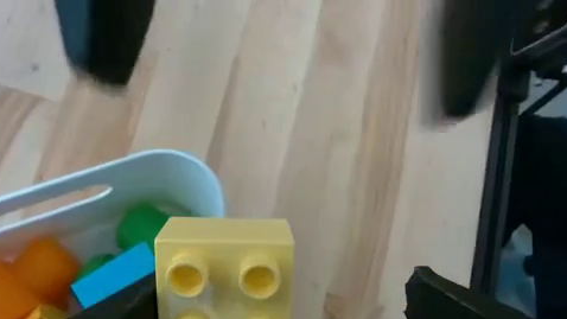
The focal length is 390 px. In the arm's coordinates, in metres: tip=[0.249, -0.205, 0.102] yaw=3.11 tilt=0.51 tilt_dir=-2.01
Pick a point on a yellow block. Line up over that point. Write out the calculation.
Yellow block: at (223, 291)
Spot straight below the gripper: (226, 273)
Error right in the picture ≈ -0.021 m
Error up in the picture ≈ -0.001 m
Picture right, in the arm's axes = (cos(yaw), sin(yaw)) = (cos(3.11), sin(3.11)) = (-1.000, 0.032)
Picture up, in the arm's axes = (-sin(yaw), cos(yaw)) = (-0.032, -1.000)
Move = error right × picture right + error up × picture up = -0.021 × (-1.000, 0.032) + (-0.001) × (-0.032, -1.000) = (0.021, 0.000) m
New position = tip + move = (0.249, -0.205) + (0.021, 0.000) = (0.270, -0.205) m
Length of the move = √(0.021² + 0.000²) = 0.021 m
Lined up before the move (within 0.02 m)? 0.021 ≥ 0.02, so no
